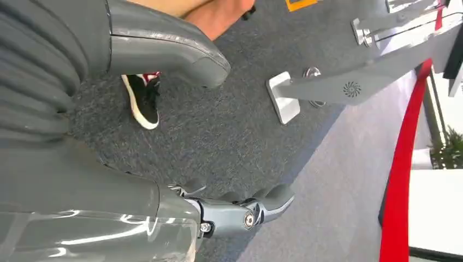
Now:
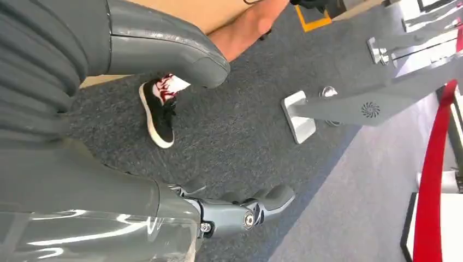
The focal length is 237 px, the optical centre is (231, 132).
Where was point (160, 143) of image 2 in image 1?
[144, 124]
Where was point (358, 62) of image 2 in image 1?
[343, 43]
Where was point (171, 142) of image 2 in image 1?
[156, 123]
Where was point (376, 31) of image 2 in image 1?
[360, 12]
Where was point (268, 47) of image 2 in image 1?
[252, 27]
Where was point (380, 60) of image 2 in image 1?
[364, 41]
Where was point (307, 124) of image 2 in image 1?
[291, 105]
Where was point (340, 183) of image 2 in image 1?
[324, 161]
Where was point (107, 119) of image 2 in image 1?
[88, 100]
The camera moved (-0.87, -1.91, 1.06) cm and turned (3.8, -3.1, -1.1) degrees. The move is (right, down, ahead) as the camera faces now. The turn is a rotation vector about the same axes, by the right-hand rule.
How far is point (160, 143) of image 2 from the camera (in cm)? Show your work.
Same point in image 1: (144, 124)
Lens distortion: small
Corrected for the turn = (144, 124) rotated by (-3.8, 3.1, 1.1) degrees = (158, 138)
Shift in y = 138 - 143 = -5 px, too small to triangulate
Depth by eye ≈ 96.7 cm
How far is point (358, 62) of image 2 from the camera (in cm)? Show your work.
Same point in image 1: (343, 43)
Lens distortion: small
Corrected for the turn = (343, 43) rotated by (-3.8, 3.1, 1.1) degrees = (358, 61)
Shift in y = 61 - 62 = -1 px, too small to triangulate
Depth by eye ≈ 290.0 cm
